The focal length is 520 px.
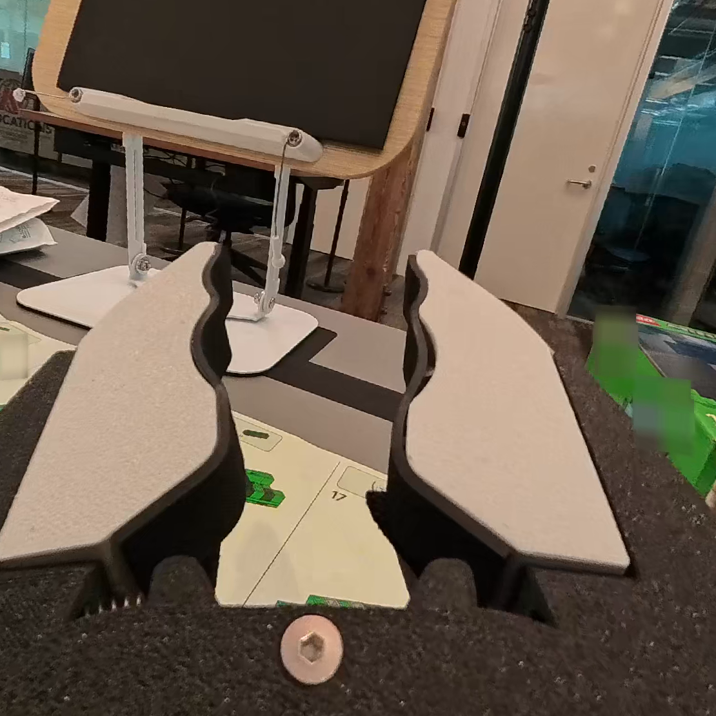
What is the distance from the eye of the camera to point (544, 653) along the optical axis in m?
0.055

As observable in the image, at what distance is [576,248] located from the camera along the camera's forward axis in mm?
3588

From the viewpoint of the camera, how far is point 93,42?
0.380 m

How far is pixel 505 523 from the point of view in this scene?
70 mm

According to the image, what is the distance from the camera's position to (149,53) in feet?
1.213

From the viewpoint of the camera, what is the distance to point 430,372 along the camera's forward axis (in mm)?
91

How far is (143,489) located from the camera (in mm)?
69

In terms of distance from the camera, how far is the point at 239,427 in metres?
0.304

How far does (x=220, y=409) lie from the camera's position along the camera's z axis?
0.080 meters
